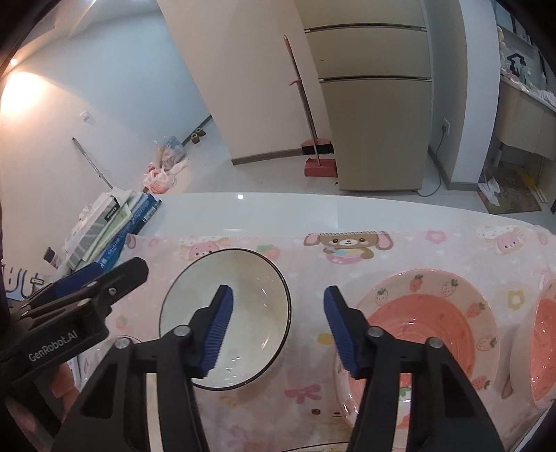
**Question:** am i right that the spot at pixel (138, 106) is further from camera than the spot at pixel (227, 345)
Answer yes or no.
**Answer:** yes

**Question:** quick q: the spot at pixel (301, 152) farther from cam than the spot at pixel (301, 208)? Answer yes or no.
**Answer:** yes

**Question:** Say which is nearer to the lens: the spot at pixel (387, 121) or the spot at pixel (323, 314). Tell me briefly.
**Answer:** It looks like the spot at pixel (323, 314) is nearer.

**Question:** dist the spot at pixel (323, 314) to the spot at pixel (227, 345)? A rough figure will do. Tell me briefly.
**Answer:** About 10 centimetres, straight-line.

